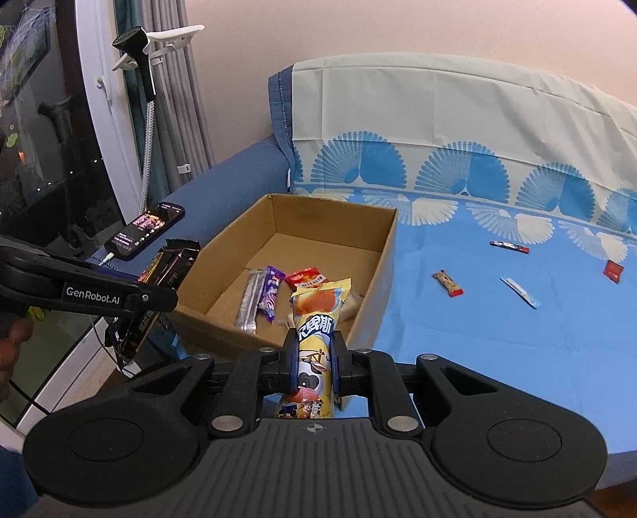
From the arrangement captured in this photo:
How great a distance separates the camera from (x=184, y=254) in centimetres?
23.3

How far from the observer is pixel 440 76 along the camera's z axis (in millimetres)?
609

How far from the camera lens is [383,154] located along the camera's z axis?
2.483 ft

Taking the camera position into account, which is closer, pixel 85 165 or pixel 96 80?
pixel 96 80

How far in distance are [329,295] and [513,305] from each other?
48.7cm

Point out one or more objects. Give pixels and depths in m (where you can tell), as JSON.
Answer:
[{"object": "dark bar", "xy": [510, 247], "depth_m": 0.596}, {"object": "red packet", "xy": [307, 279], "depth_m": 0.522}, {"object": "silver bar", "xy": [249, 305], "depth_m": 0.485}, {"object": "yellow snack packet", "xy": [317, 319], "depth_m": 0.137}, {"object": "red sachet", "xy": [613, 271]}, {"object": "pale blue stick", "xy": [520, 293], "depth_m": 0.486}]

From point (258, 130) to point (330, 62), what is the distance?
440 millimetres

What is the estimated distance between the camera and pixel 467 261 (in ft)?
1.907

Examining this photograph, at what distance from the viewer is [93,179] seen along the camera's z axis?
1034mm

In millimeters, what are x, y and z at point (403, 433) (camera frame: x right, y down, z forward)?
(18, 35, 53)

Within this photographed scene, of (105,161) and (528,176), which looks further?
(105,161)

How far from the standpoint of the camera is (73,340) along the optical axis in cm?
89.6

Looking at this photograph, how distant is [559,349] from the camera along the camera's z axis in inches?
14.63

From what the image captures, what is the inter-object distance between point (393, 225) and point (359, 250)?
0.437ft

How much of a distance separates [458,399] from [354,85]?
0.826 metres

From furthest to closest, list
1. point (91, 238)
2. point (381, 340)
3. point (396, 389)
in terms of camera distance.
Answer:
point (91, 238), point (381, 340), point (396, 389)

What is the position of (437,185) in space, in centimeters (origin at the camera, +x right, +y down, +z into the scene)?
(33.2, -22.2, 74.8)

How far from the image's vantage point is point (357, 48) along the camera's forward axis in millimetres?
736
